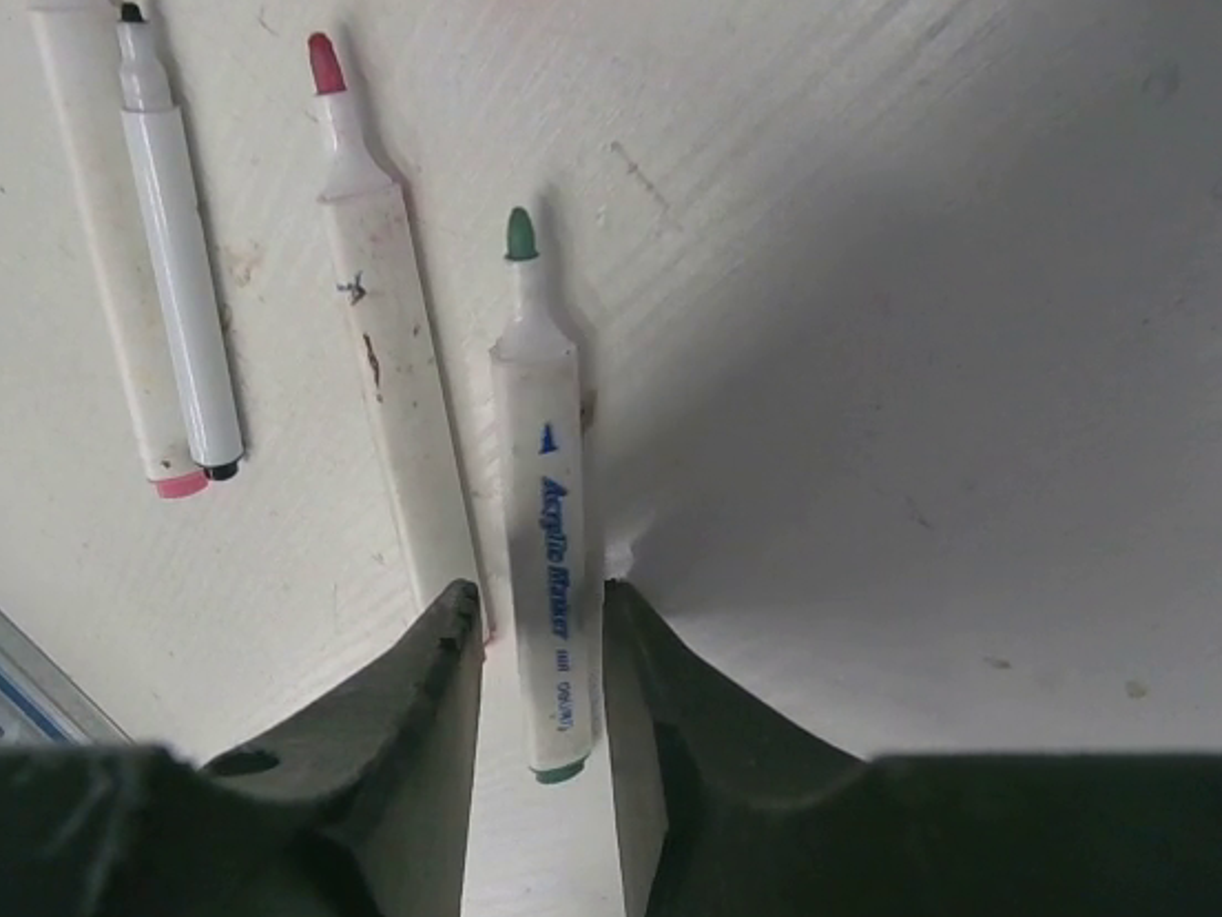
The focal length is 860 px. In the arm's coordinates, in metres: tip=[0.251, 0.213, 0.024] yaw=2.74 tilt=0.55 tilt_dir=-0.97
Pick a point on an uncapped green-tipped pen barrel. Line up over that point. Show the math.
Uncapped green-tipped pen barrel: at (545, 512)
Where the gripper would land: (544, 597)
Offset right in the image ≈ 0.000 m
Offset up in the image ≈ 0.017 m
Image right, in the arm's axes = (cos(yaw), sin(yaw)) = (cos(2.74), sin(2.74)) = (-0.920, 0.391)
Image up, in the arm's axes = (-sin(yaw), cos(yaw)) = (-0.391, -0.920)
Move = offset right * image right + offset up * image up = 0.000 * (-0.920, 0.391) + 0.017 * (-0.391, -0.920) = (-0.007, -0.016) m
New position = tip + move = (0.251, 0.213) + (-0.007, -0.016) = (0.244, 0.197) m
Distance to move = sqrt((-0.007)^2 + (-0.016)^2) = 0.017 m
Already lined up (within 0.02 m)? 0.017 < 0.02, so yes
